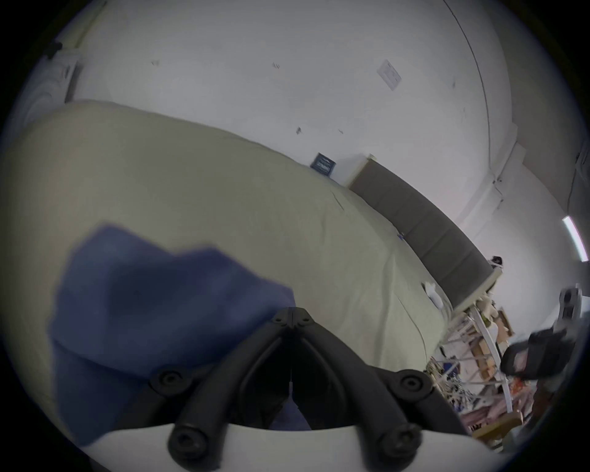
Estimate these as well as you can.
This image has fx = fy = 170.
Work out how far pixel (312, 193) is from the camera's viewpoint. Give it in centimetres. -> 61.3 centimetres
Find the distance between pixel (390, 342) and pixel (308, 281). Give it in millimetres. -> 196 millimetres
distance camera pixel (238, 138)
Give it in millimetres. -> 754 millimetres
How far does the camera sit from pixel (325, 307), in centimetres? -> 23.5 centimetres
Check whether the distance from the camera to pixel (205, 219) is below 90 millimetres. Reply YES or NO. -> NO
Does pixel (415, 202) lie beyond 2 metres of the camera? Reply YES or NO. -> NO
